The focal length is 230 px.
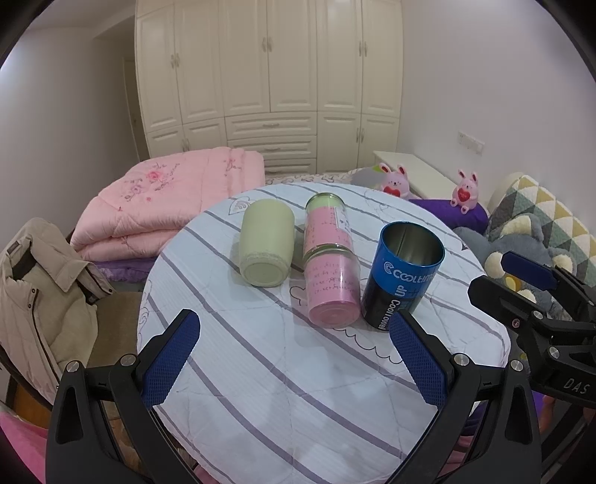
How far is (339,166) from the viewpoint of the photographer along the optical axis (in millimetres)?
2050

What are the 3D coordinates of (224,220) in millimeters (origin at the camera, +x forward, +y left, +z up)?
(423, 130, 47)

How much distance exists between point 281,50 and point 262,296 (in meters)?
1.961

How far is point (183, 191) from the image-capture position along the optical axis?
3.018 feet

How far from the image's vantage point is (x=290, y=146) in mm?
1912

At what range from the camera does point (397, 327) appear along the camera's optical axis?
100mm

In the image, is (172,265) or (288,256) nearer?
(288,256)

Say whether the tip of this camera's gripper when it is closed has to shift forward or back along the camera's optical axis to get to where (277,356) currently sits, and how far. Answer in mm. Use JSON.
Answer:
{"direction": "forward", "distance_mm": 87}

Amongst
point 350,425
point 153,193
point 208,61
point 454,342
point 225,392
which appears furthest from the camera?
point 208,61

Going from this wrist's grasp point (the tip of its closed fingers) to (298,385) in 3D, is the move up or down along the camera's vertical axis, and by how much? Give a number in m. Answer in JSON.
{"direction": "down", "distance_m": 0.100}

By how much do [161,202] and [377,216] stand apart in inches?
31.91

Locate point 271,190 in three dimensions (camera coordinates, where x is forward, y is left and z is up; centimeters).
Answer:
(51.2, 4.8, 12.6)

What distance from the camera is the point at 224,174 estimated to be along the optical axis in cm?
109.4

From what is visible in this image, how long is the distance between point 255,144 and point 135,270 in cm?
146.9

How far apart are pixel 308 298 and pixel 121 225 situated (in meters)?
0.887

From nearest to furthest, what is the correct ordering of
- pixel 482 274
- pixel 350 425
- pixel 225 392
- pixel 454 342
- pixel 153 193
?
pixel 350 425 < pixel 225 392 < pixel 454 342 < pixel 482 274 < pixel 153 193

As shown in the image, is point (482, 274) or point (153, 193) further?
point (153, 193)

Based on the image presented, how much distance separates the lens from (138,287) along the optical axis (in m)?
0.927

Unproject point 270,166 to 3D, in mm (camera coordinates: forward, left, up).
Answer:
(2006, 198, 720)

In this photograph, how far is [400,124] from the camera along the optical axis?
176.8cm

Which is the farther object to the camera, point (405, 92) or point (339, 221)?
point (405, 92)

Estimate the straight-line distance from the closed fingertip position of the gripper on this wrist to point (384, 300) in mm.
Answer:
120

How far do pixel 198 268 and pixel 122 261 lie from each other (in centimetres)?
83.9

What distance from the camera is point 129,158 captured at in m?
2.647

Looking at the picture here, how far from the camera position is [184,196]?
877 millimetres

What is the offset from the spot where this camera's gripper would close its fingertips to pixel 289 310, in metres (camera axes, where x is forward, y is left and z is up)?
(0.135, 0.004, -0.042)

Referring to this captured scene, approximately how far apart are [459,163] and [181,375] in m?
1.669
